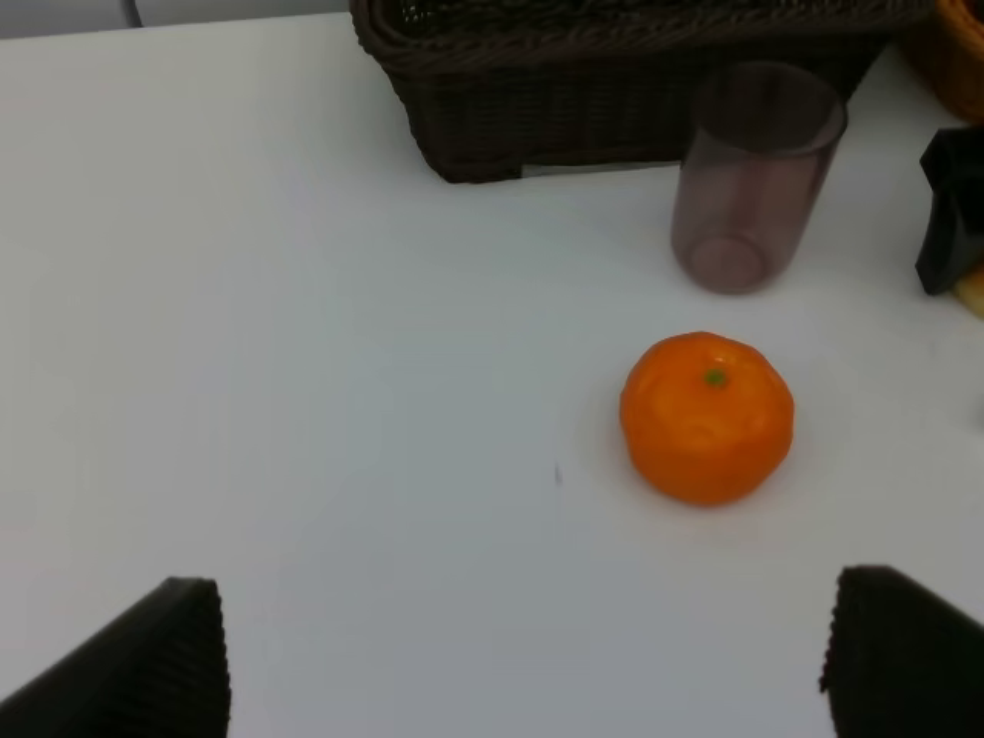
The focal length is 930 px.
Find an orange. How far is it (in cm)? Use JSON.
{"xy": [708, 417], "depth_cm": 39.2}
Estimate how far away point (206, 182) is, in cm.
55.2
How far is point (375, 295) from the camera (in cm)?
50.1
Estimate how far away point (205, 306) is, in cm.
49.8
